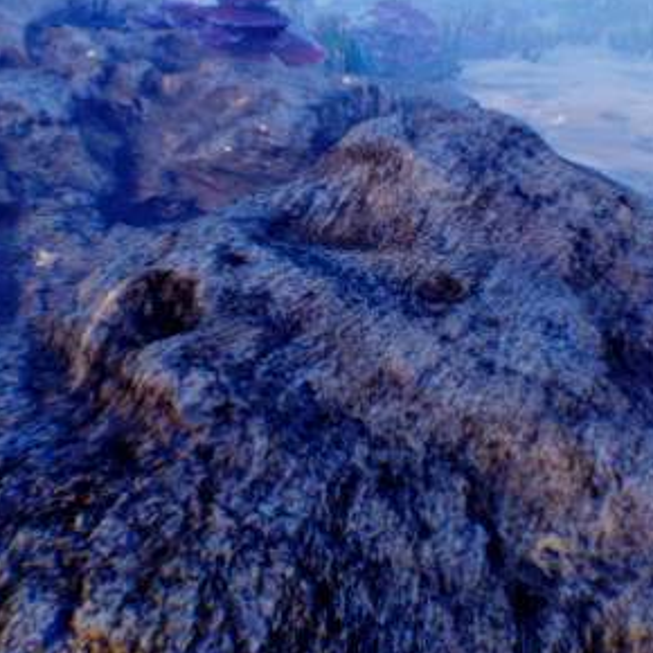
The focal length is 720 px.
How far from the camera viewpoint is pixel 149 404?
1.79 meters

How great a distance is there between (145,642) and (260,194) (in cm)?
165

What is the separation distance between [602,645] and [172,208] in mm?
4354

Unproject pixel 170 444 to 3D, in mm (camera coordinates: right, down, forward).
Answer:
(-346, 255, 1699)

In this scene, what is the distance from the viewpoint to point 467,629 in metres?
1.54

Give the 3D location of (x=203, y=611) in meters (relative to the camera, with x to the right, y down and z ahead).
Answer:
(-0.21, 0.49, 1.36)

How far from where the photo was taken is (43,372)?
2.19 m

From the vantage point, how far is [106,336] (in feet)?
6.86

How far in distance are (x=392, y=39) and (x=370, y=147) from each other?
8.94 meters

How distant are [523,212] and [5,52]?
4609 mm

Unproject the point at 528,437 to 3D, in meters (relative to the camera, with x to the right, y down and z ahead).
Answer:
(0.53, 0.28, 1.91)

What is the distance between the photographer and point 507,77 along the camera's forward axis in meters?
10.6

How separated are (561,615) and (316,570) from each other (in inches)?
24.1

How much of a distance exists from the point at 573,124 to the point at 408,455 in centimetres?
734

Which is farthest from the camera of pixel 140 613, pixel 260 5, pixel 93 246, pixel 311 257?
pixel 260 5

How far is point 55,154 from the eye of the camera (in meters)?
4.87

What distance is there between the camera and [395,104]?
5543mm

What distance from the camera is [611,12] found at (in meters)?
17.2

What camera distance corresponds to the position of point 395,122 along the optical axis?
2.66 m

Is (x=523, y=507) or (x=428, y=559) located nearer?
(x=428, y=559)

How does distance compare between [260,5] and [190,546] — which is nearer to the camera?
[190,546]

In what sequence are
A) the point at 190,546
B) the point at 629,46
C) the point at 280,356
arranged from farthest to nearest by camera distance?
1. the point at 629,46
2. the point at 280,356
3. the point at 190,546
